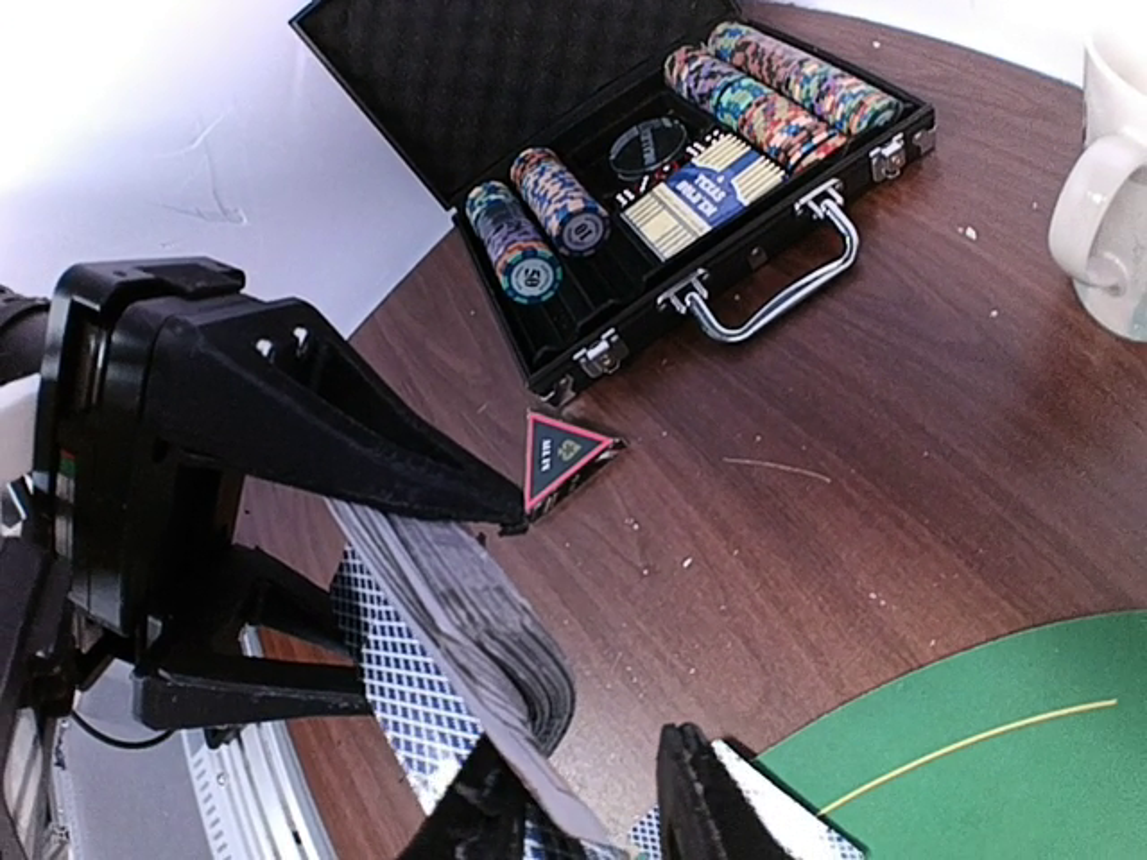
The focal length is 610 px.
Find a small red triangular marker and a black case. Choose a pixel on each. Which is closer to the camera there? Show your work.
Small red triangular marker: at (563, 448), depth ≈ 33.3 cm
Black case: at (468, 81), depth ≈ 41.4 cm
Compare the depths: 33.3 < 41.4
Closer: small red triangular marker
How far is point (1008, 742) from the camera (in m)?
0.18
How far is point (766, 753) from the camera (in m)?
0.22
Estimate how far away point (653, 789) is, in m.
0.24
